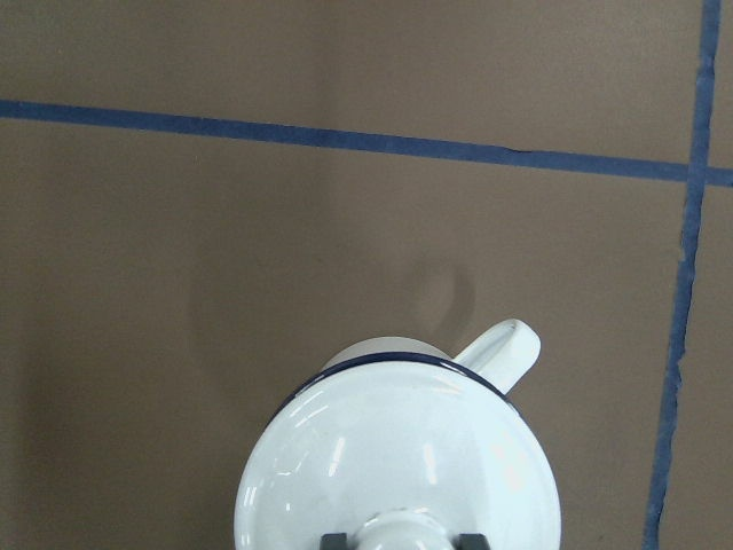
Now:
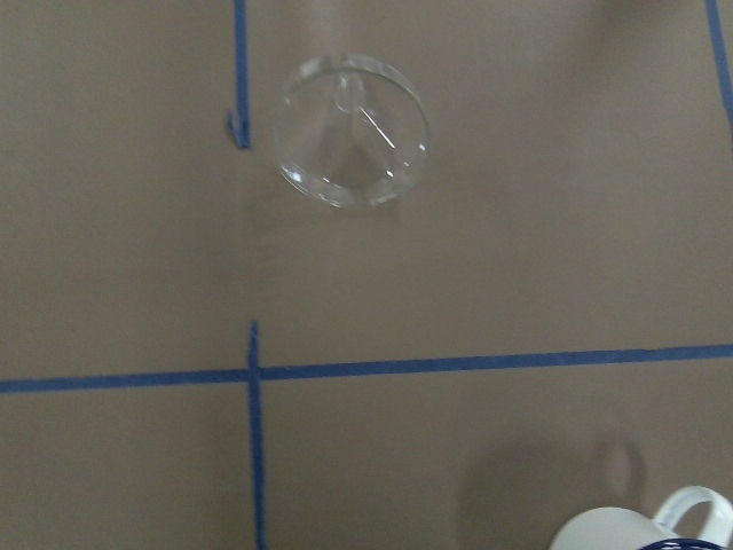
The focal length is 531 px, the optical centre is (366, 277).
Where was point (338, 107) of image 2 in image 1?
out of view
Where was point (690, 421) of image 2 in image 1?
[545, 251]
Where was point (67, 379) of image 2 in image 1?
out of view
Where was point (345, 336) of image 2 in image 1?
[104, 71]
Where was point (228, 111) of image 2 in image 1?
out of view
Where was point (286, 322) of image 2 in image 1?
[29, 42]
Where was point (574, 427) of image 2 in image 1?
[388, 237]
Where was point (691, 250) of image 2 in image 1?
[605, 18]
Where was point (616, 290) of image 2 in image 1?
[486, 60]
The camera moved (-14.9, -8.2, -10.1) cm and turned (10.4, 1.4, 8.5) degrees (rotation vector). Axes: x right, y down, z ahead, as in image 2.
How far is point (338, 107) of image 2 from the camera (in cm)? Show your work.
In image 1: out of view, so can't triangulate
Depth ~ 43.5 cm
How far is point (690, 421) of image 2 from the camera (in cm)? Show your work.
In image 1: (545, 251)
Lens distortion: small
With the camera's turn undone = (545, 251) rotated by (-10.4, -1.4, -8.5) degrees = (533, 322)
Parallax in x = 533 - 690 = -157 px
Pixels from centre = 533 - 366 = 167 px
Depth = (focal length * move right - pixels from centre * move ahead) / parallax = (531 * (-14.9) - 167 * (-10.1)) / (-157) = (-7911.9 - (-1686.7)) / (-157) = -6225.2 / (-157) = 39.7 cm
